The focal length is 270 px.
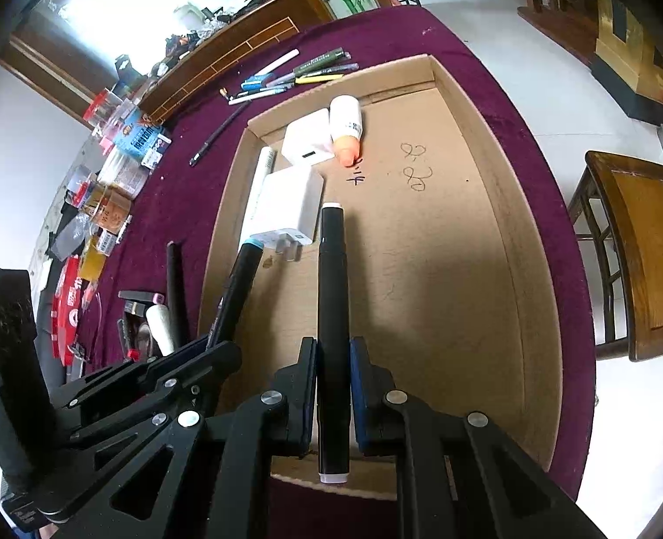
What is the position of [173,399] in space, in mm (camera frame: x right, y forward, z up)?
(-71, 96, -58)

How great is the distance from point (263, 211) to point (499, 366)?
187mm

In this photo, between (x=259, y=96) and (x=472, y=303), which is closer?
(x=472, y=303)

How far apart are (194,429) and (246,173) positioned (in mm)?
237

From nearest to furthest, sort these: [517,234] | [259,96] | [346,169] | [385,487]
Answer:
[385,487]
[517,234]
[346,169]
[259,96]

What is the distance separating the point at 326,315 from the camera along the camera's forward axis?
0.122 metres

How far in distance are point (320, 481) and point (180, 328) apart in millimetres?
201

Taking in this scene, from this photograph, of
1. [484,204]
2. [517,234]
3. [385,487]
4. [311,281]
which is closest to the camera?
[385,487]

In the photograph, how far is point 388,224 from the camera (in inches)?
6.82

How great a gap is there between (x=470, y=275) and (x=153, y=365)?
189 millimetres

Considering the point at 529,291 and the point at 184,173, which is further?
the point at 184,173

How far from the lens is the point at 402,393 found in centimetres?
7.9

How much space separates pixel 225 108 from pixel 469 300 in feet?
1.637

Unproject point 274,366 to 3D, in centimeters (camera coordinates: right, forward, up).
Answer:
(-4.0, 17.7, -6.8)

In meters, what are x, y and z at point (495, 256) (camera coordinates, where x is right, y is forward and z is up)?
(0.094, 0.134, 0.008)

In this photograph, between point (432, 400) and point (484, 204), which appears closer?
point (432, 400)

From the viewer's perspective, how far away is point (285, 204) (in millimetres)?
188

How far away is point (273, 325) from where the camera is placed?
19.0 cm

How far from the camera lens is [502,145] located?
0.160 meters

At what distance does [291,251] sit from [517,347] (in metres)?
0.157

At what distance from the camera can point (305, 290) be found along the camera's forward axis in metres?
0.187

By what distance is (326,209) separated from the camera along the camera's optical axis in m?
0.153

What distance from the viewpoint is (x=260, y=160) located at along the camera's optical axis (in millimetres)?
253
